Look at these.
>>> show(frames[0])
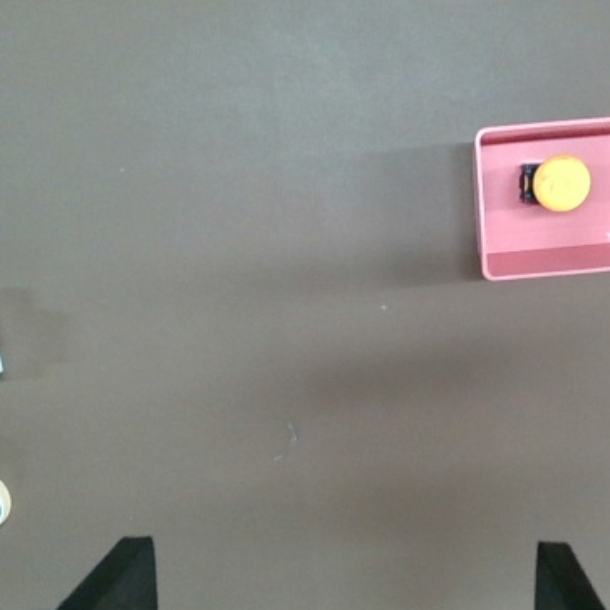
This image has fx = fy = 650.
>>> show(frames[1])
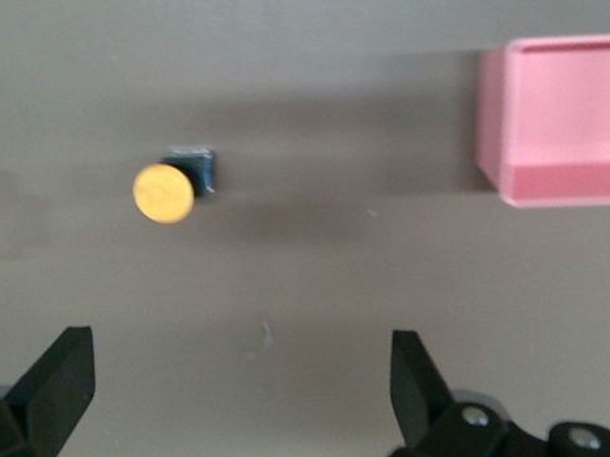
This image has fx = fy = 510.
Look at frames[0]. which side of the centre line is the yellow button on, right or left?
right
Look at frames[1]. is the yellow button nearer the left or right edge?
left
